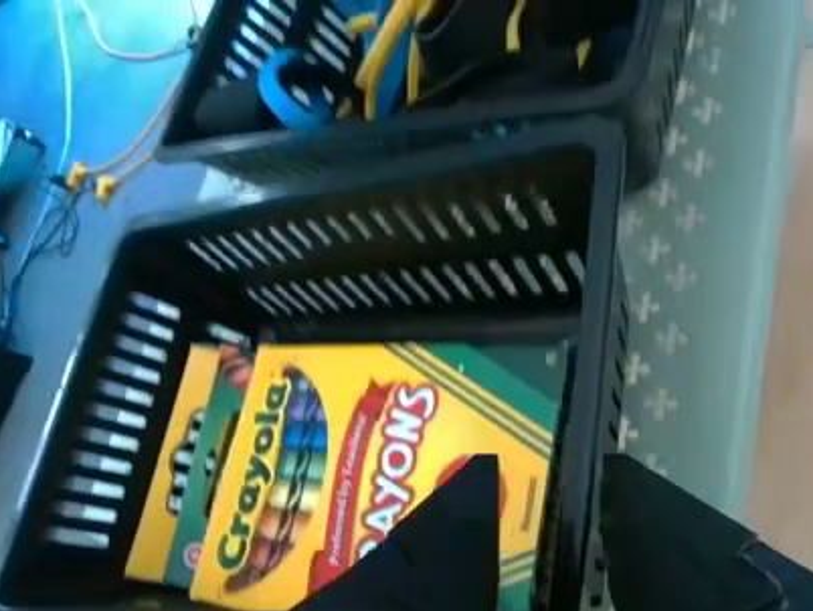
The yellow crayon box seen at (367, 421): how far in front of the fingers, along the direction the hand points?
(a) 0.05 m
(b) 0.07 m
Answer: (a)
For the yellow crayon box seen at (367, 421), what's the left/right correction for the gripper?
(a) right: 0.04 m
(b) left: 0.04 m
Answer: (b)
